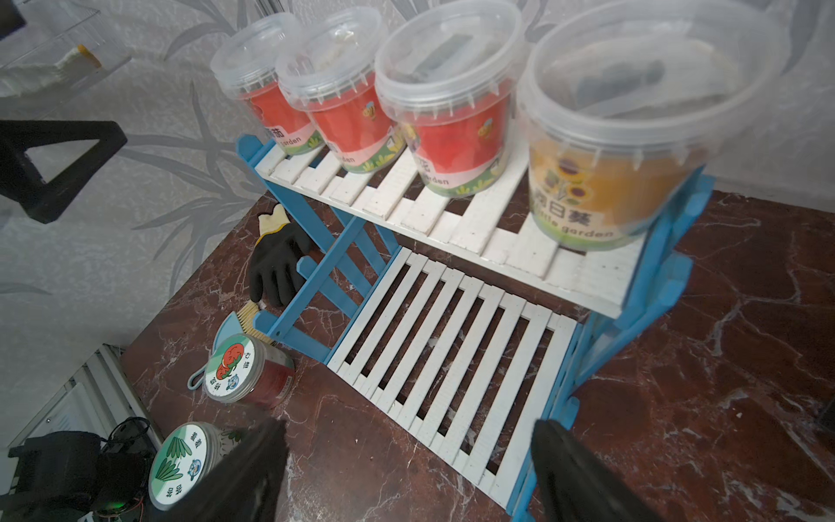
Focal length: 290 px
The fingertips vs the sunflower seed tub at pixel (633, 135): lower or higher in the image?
lower
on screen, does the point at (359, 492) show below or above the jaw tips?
below
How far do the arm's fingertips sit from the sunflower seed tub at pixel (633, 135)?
10.5 cm
